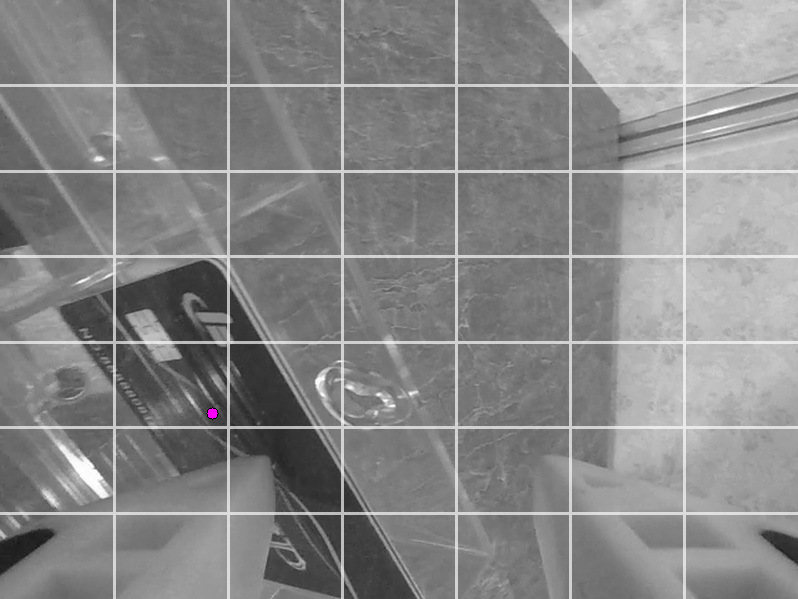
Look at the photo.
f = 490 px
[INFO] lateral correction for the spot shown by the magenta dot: left
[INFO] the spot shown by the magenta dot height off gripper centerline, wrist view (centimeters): up: 1.0
